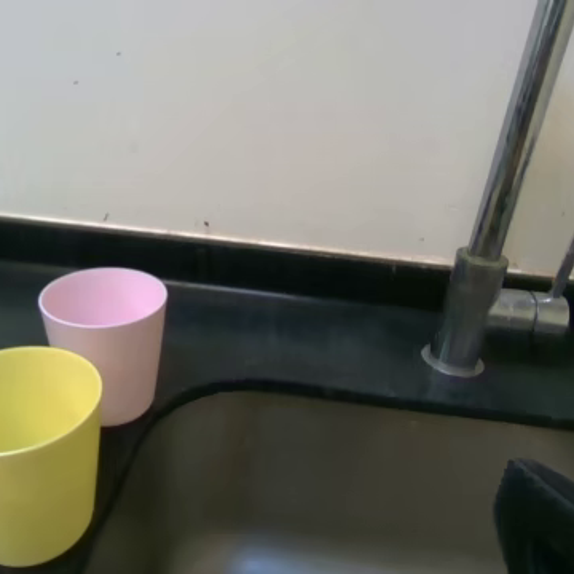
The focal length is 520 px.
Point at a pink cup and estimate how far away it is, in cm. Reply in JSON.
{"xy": [102, 303], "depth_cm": 35.0}
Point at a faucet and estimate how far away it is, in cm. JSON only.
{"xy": [485, 308], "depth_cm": 38.1}
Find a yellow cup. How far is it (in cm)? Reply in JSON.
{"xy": [16, 397], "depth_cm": 27.4}
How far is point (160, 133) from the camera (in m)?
0.468
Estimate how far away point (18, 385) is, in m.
0.272
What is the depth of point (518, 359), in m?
0.429
